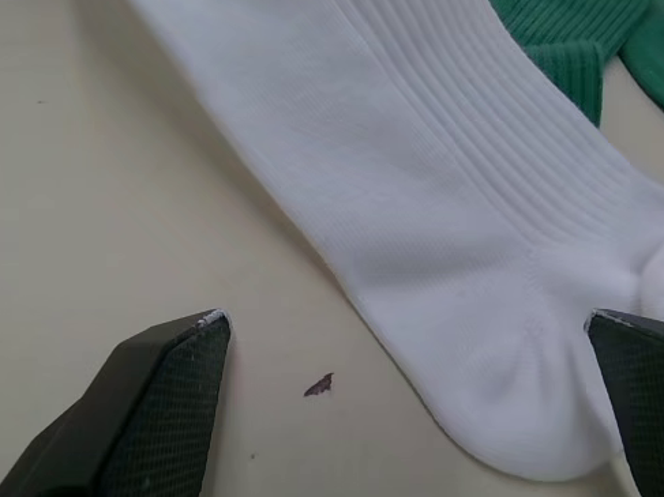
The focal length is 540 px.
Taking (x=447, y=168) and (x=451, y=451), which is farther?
(x=447, y=168)

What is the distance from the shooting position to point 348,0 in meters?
0.122

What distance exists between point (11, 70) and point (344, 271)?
85 millimetres

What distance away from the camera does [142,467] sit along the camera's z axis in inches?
2.53

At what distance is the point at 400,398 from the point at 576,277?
52 mm

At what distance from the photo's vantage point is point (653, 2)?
0.755 feet

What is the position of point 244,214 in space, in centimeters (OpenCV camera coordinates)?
(-1.8, -0.7, 11.6)

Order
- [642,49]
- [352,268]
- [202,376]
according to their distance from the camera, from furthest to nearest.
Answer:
[642,49]
[352,268]
[202,376]

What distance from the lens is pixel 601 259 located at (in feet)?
0.417

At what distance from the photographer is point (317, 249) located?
11.4 cm

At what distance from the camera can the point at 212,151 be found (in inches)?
4.75

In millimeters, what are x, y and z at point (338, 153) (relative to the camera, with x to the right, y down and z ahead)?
(2, -21, 118)

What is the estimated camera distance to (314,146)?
11.7 centimetres

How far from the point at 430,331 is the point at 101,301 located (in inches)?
2.52

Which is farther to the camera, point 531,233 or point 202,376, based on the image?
point 531,233

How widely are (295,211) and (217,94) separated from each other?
0.095ft

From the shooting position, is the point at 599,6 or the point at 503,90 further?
the point at 599,6

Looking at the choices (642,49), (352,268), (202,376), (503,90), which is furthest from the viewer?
(642,49)

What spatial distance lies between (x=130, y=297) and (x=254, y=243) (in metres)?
0.026

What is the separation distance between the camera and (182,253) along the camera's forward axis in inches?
4.32

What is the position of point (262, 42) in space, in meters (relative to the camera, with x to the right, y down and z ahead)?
(-0.015, -0.044, 0.117)

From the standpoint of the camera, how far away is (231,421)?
0.316 feet

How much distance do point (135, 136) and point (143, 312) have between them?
41 mm
